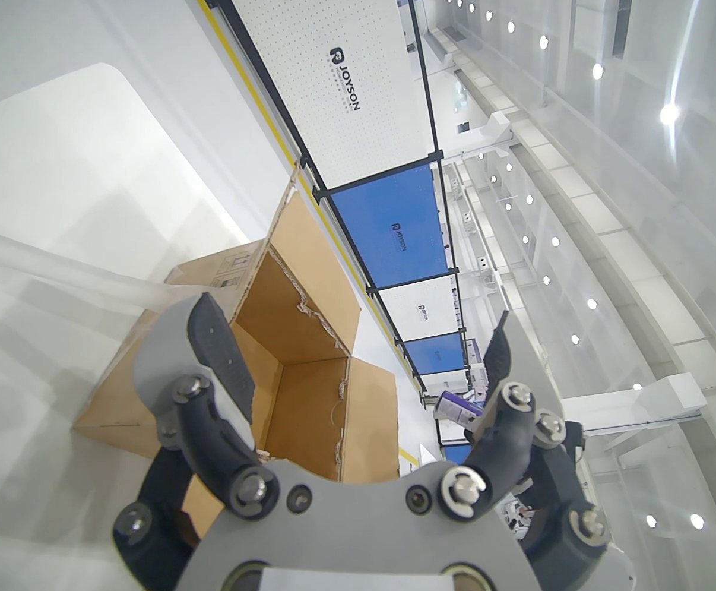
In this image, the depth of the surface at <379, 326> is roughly 3.99 m.
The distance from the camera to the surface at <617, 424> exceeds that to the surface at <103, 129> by 3.85 m.
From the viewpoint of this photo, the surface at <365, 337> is 3.32 m away.
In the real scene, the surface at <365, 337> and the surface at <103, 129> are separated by 3.08 m, point to point.
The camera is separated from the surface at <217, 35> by 1.66 m.
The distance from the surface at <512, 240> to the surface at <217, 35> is 6.91 m.
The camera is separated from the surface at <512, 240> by 6.80 m.
